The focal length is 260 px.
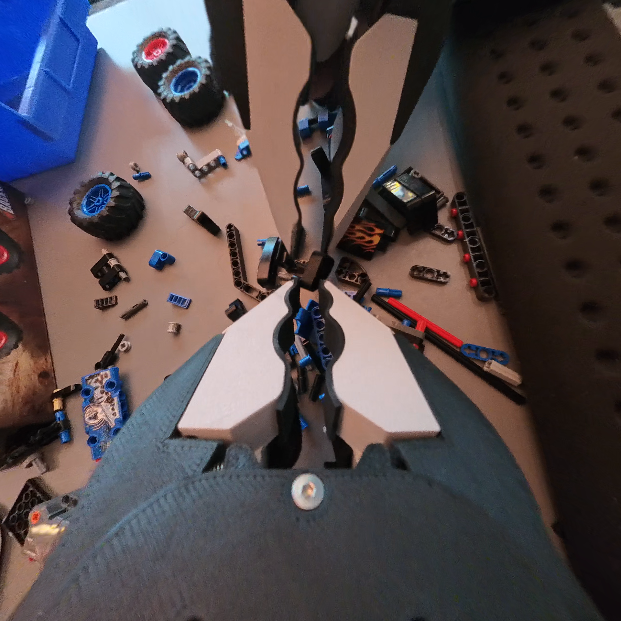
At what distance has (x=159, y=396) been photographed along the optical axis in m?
0.072

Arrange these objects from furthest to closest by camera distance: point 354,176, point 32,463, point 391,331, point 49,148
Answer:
point 49,148
point 32,463
point 354,176
point 391,331

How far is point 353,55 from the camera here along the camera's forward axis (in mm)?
103

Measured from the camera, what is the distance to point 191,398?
71mm

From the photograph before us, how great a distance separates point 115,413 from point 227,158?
0.219m

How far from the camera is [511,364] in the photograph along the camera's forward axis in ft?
0.467

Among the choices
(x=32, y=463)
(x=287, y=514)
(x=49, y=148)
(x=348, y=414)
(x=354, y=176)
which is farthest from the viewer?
(x=49, y=148)

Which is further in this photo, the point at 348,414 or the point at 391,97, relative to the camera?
the point at 391,97

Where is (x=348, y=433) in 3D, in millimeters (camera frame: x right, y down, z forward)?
(10, 34, 71)

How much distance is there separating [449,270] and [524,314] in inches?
1.82

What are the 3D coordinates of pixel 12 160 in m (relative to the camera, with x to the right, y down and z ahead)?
(-0.304, -0.152, 0.265)

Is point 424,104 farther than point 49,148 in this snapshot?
No

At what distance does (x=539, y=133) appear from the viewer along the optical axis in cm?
14.8

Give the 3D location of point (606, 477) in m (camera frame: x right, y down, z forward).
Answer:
(0.121, 0.068, 0.106)

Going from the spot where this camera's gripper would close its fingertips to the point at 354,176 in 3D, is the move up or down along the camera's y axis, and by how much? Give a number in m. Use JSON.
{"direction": "up", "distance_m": 0.050}

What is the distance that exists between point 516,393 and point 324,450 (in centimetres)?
10.8

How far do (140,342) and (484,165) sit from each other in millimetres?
264

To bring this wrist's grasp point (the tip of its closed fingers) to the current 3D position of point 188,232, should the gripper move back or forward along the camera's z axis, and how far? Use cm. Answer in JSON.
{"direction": "forward", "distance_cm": 6.6}

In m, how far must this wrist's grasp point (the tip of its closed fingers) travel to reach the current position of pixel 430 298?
0.075

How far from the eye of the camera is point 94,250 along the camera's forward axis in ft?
0.778

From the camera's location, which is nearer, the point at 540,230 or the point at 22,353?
the point at 540,230

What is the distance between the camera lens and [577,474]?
0.366 ft

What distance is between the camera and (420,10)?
0.321 feet

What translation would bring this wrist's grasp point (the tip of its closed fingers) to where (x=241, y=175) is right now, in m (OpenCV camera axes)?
(-0.059, -0.099, 0.069)

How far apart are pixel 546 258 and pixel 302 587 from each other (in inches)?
6.51

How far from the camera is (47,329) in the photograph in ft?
0.738

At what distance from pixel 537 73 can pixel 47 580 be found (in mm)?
285
